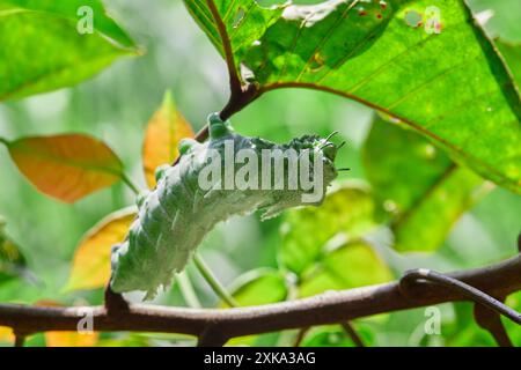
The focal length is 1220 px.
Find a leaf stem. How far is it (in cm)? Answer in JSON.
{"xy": [214, 281], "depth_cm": 43.5}
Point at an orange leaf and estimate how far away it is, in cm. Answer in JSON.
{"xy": [66, 164], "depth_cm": 44.2}
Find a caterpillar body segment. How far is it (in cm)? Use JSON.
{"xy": [212, 202], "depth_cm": 33.6}
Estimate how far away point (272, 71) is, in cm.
36.7
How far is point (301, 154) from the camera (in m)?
0.322
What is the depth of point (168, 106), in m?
0.441
